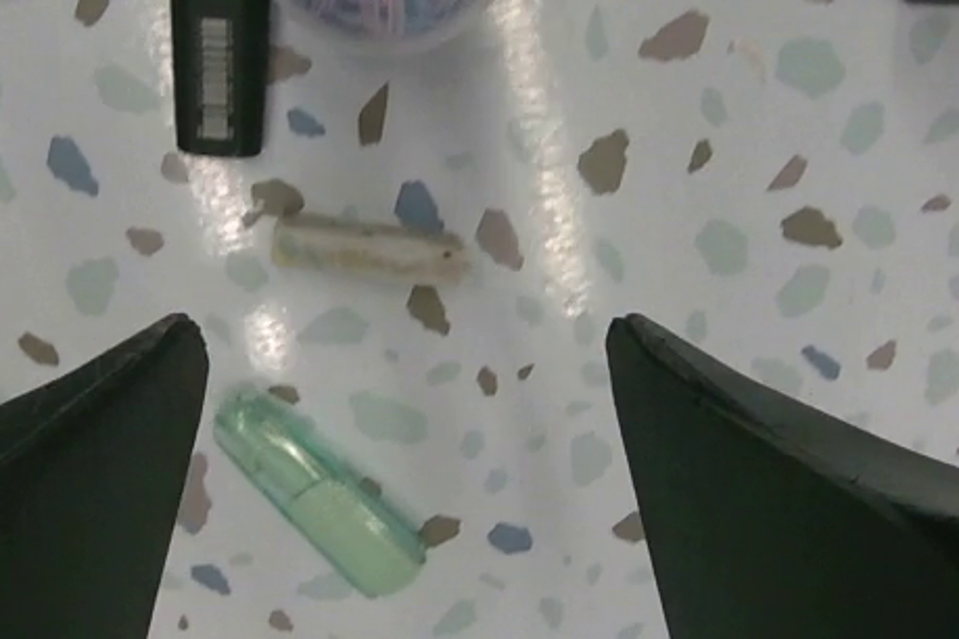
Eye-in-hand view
Q: need width of the highlighter at pixel [356, 529]
A: 25 mm
Q: How long does the highlighter at pixel [356, 529] measure from end to end?
A: 86 mm
Q: Please report the distance between the lens and the highlighter at pixel [356, 529].
A: 264 mm
